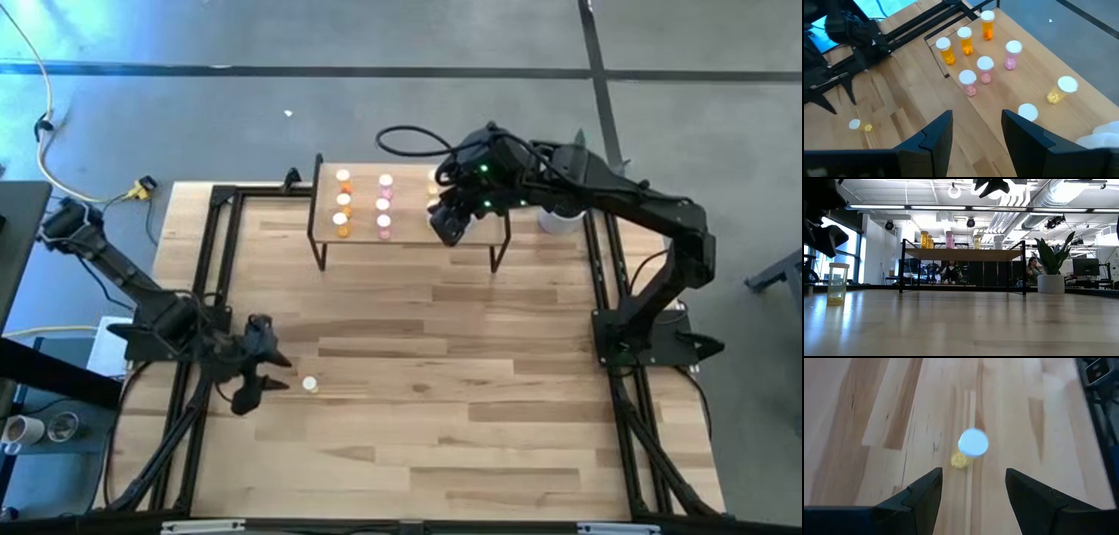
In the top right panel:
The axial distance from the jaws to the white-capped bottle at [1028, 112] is 0.101 meters.
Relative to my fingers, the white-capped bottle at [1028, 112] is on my right.
